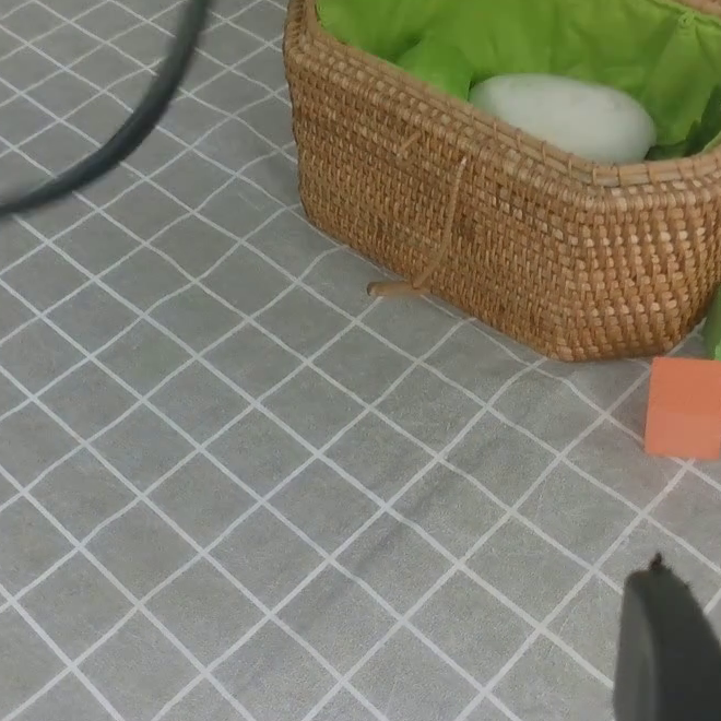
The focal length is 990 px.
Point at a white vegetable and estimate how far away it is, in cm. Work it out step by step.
Pixel: (563, 113)
Edge pixels: (479, 83), (654, 142)
Size in the image = sqrt((654 - 479)^2 + (142 - 83)^2) = 185 px
Physical size ≈ 10.6 cm
Depth = focal length * physical size / size in the image = 990 * 10.6 / 185 = 56.7 cm
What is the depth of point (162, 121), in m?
0.70
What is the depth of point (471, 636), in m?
0.45
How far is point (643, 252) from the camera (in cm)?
47.4
